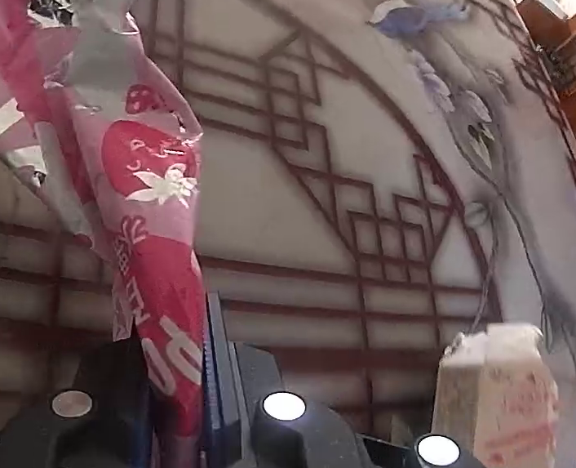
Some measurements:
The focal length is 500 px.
Depth-wise, of the pink wrapper at (89,118) and the surface at (533,150), the nearer is the pink wrapper at (89,118).
Between the surface at (2,138) and the surface at (274,266), the more distant from the lens is the surface at (274,266).
The depth of the surface at (75,178) is 90 mm.
The camera is separated from the surface at (471,53) by 387 mm.
The surface at (286,173) sits 221 mm from the camera.
The surface at (229,438) lies at roughly 76 mm from the camera.
From the pink wrapper at (89,118) to the surface at (471,53) it is 380 mm.
The direct distance between the surface at (533,150) and the surface at (229,438) works out to 383 mm.
